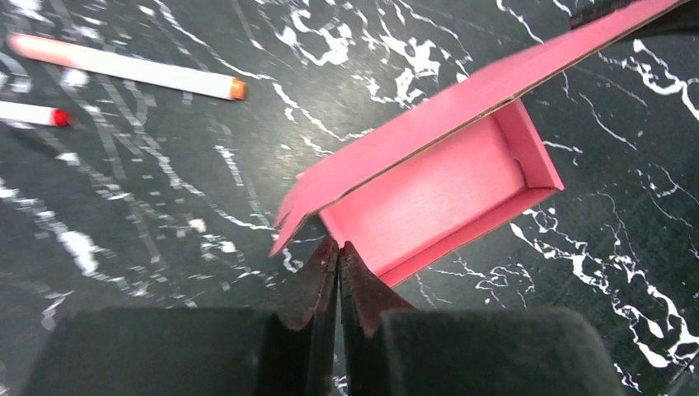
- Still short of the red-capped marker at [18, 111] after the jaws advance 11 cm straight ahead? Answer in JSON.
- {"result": false}
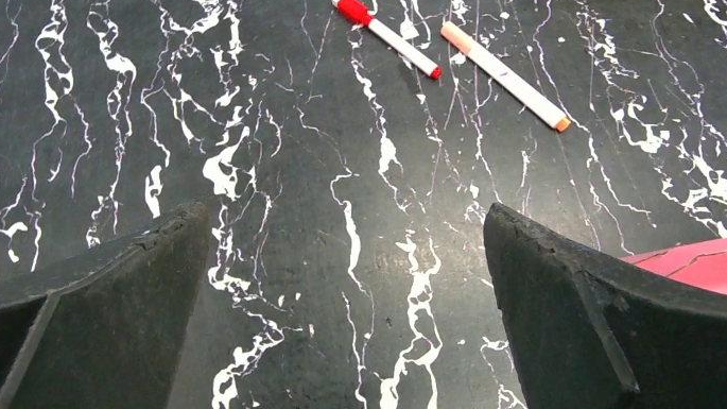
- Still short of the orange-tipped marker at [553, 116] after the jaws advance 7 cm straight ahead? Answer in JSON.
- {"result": true}
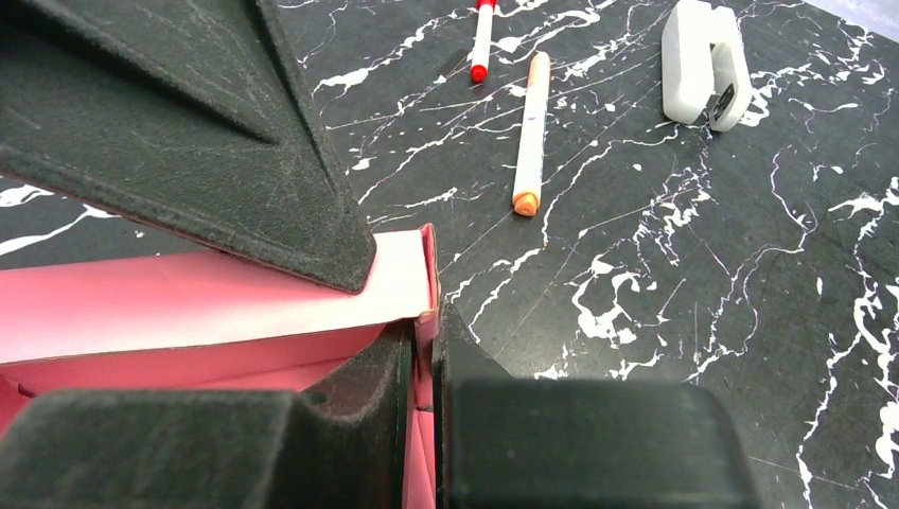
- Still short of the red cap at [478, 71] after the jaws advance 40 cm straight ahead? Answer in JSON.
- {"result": false}
